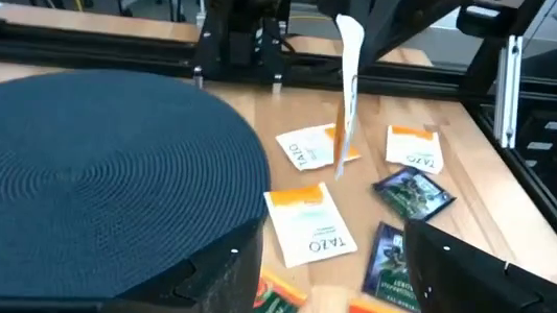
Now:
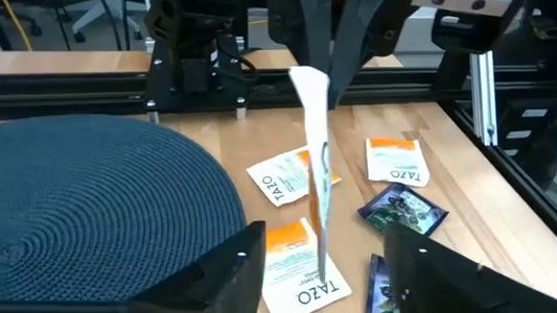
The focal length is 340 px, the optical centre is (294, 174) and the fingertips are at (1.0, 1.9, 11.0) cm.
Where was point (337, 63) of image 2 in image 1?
[370, 29]
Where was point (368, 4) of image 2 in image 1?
out of view
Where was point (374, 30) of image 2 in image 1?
[406, 9]
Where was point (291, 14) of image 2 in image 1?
out of view
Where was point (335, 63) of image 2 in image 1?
[370, 28]
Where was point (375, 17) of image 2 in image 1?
out of view
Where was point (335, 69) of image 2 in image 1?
[369, 32]
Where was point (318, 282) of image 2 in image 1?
[328, 236]
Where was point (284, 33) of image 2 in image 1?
[330, 4]
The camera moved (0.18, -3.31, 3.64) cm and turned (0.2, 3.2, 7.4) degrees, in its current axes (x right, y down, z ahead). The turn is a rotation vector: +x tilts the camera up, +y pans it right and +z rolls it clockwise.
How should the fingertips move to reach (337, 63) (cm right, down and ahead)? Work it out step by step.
In image 1: (370, 29)
Lens distortion: small
Corrected for the turn = (370, 29) rotated by (-0.2, -3.2, -7.4) degrees = (331, 24)
Shift in y = 24 − 63 = -39 px
Pixels from centre = 24 − 174 = -150 px
Depth = (focal length × move down − pixels from centre × move ahead) ÷ shift = (340 × (-3.31) − (-150) × 3.64) ÷ (-39) = (-1125.4 − (-546)) ÷ (-39) = -579.4 ÷ (-39) = 14.9 cm
Right of the camera = (x − centre x) × depth ÷ focal length = (337 − 294) × 14.9 ÷ 340 = 1.9 cm
Down from the camera = (y − centre y) × depth ÷ focal length = (63 − 174) × 14.9 ÷ 340 = -4.9 cm
From the fingertips = (right, down, depth) − fingertips = (1.9, -4.9, 14.9) − (1.0, 1.9, 11.0) = (0.9, -6.8, 3.9) cm
If I closed now, would that point be between the fingertips? no
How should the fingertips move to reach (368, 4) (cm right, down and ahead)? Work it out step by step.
In image 1: out of view, so can't triangulate
Depth ≈ 15.1 cm
Right of the camera = (x − centre x) × depth ÷ focal length = (368 − 294) × 15.1 ÷ 340 = 3.3 cm
Down from the camera = (y − centre y) × depth ÷ focal length = (4 − 174) × 15.1 ÷ 340 = -7.5 cm
From the fingertips = (right, down, depth) − fingertips = (3.3, -7.5, 15.1) − (1.0, 1.9, 11.0) = (2.3, -9.4, 4.1) cm
If I closed now, would that point be between the fingertips? no
